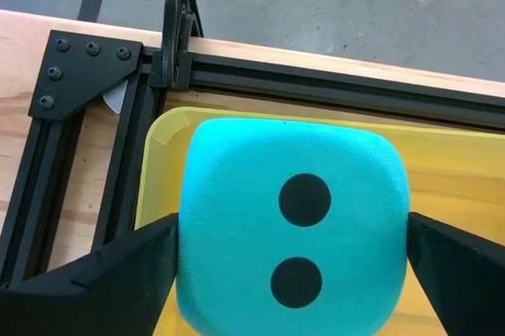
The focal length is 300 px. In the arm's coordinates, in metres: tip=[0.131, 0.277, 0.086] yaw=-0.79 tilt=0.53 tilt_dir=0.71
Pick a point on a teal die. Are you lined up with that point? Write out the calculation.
Teal die: pixel (293, 237)
Going straight down, the gripper lands at: (295, 223)
Error right in the image ≈ -0.003 m
Error up in the image ≈ -0.004 m
Image right, in the arm's axes = (cos(yaw), sin(yaw)) = (cos(-0.79), sin(-0.79)) = (0.704, -0.710)
Image up, in the arm's axes = (-sin(yaw), cos(yaw)) = (0.710, 0.704)
Move = error right · image right + error up · image up = -0.003 · (0.704, -0.710) + (-0.004) · (0.710, 0.704) = (-0.005, -0.001) m
New position = tip + move = (0.131, 0.277) + (-0.005, -0.001) = (0.126, 0.276) m
Length of the move = √((-0.005)² + (-0.001)²) = 0.005 m
Lined up (within 0.02 m)? 0.005 < 0.02, so yes
